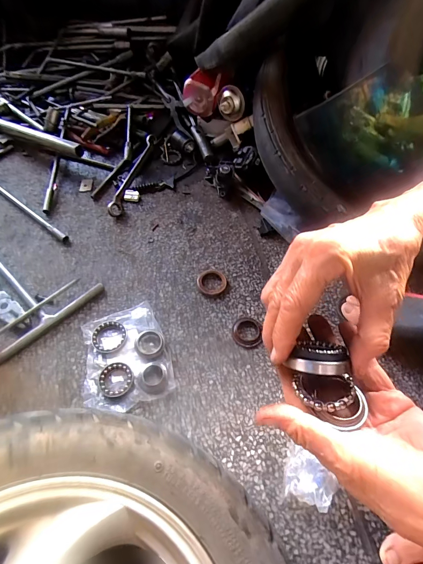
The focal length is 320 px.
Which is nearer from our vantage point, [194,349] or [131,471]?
[131,471]

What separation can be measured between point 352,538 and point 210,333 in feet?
0.904

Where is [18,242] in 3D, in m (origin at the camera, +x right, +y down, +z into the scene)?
(-0.320, -0.066, 0.533)

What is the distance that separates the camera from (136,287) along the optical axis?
49.6 cm

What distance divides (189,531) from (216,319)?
0.848 ft

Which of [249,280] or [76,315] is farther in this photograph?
[249,280]

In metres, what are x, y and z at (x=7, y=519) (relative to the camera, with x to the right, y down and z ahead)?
(-0.153, 0.179, 0.242)

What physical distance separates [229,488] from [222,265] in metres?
0.319

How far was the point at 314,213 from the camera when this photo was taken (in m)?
0.514

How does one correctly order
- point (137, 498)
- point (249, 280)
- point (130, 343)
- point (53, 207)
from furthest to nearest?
point (53, 207), point (249, 280), point (130, 343), point (137, 498)

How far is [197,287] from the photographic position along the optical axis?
1.630ft

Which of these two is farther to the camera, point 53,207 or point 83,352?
point 53,207

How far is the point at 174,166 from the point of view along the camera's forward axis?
646 millimetres

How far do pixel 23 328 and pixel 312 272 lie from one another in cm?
40.4

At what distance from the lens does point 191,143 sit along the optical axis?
0.656m

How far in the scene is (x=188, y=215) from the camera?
583mm

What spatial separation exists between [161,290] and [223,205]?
0.692 ft

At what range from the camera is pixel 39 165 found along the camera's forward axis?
2.080 ft

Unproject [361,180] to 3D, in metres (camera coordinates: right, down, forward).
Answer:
(0.224, -0.152, 0.480)

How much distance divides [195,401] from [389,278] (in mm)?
284

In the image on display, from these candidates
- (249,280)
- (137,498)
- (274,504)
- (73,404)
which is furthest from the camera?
(249,280)

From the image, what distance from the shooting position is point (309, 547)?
0.334 meters

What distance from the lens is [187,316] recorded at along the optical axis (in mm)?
473
